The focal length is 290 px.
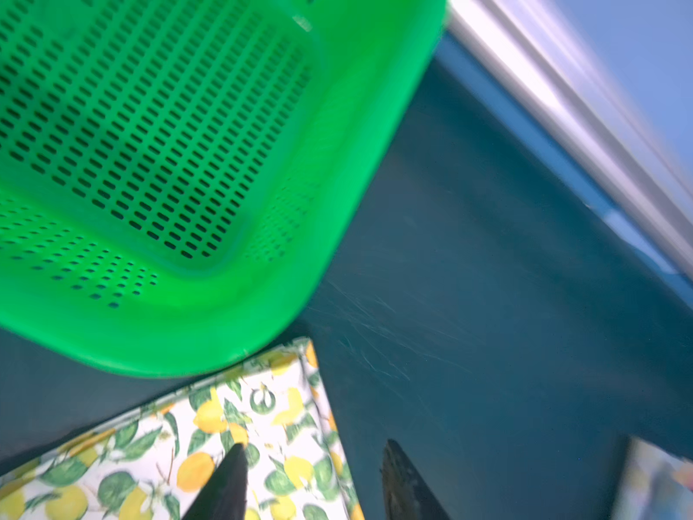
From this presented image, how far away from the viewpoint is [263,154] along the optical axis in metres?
0.21

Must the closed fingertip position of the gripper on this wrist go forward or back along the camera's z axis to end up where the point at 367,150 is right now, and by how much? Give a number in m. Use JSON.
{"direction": "forward", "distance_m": 0.038}

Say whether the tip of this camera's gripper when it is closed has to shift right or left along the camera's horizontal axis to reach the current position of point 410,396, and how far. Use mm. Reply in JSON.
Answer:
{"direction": "right", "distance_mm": 64}

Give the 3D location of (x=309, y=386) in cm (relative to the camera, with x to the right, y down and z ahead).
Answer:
(-2.9, 8.9, 21.5)

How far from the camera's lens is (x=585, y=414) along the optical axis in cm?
34.0

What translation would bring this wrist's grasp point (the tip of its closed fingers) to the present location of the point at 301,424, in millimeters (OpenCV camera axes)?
(-24, 60, 115)

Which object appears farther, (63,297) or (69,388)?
(69,388)

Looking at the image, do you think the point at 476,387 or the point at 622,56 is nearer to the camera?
the point at 622,56

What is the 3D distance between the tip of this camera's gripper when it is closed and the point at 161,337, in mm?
72

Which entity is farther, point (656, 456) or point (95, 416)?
point (656, 456)

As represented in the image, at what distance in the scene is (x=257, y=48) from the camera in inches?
7.96

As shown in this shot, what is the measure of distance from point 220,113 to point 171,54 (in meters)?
0.04

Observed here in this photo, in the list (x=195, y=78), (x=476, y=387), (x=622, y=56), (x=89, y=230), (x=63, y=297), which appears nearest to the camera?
(x=63, y=297)

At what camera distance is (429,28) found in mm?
139

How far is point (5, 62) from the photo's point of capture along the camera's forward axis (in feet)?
0.49

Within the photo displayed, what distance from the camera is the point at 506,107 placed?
11.47 inches

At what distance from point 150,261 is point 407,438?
9.52 inches

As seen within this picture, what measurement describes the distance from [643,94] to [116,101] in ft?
1.22

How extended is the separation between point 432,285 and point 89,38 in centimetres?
29.5

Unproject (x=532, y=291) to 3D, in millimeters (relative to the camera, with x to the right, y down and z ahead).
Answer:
(184, 30, 312)

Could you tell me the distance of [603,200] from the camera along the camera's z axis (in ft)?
1.11

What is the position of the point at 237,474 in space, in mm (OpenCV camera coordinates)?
(-29, 54, 74)

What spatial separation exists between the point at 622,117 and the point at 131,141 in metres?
0.37

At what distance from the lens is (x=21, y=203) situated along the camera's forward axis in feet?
0.47

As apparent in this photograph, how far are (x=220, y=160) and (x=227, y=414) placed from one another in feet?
0.54

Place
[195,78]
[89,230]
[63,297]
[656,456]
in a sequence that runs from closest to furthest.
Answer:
[63,297] → [89,230] → [195,78] → [656,456]

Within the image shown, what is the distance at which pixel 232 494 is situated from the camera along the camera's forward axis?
0.07 m
